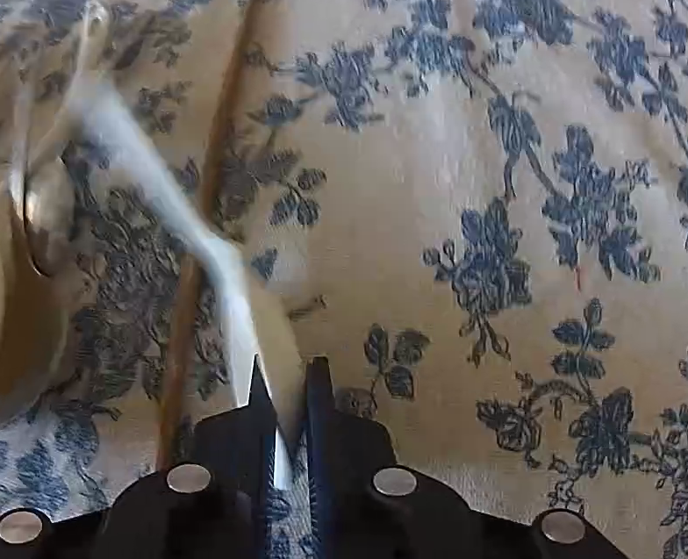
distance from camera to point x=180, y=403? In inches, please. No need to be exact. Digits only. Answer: 5
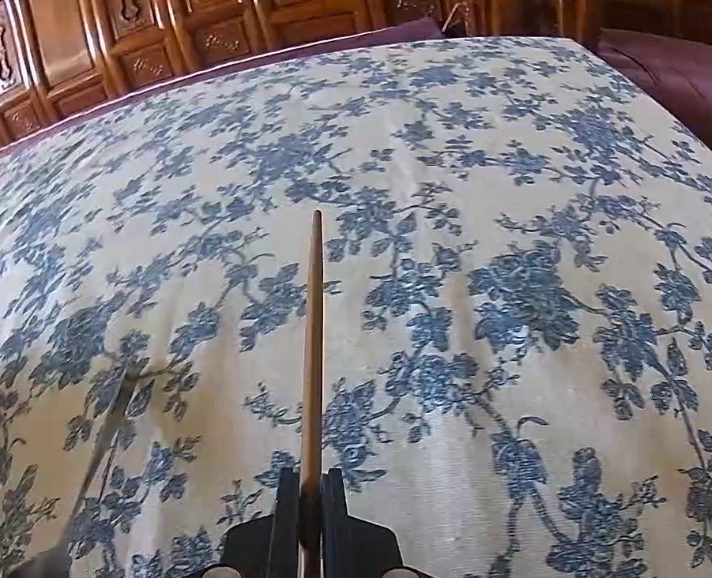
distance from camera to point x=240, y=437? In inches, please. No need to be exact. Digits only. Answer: 7
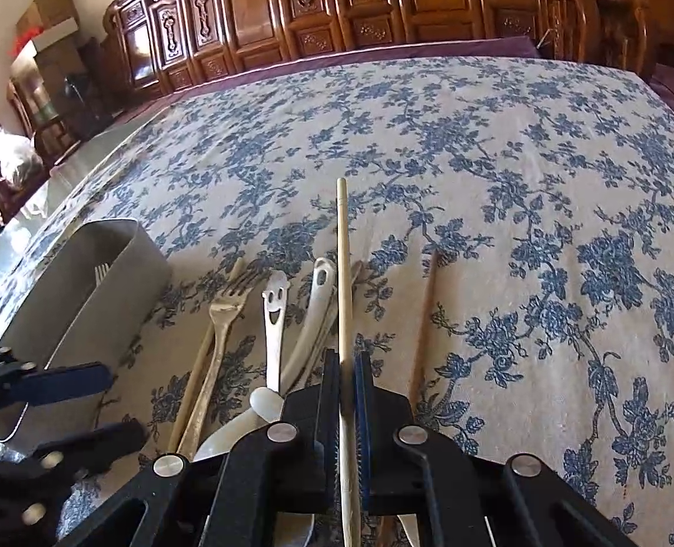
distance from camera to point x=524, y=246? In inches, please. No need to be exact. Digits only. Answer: 8
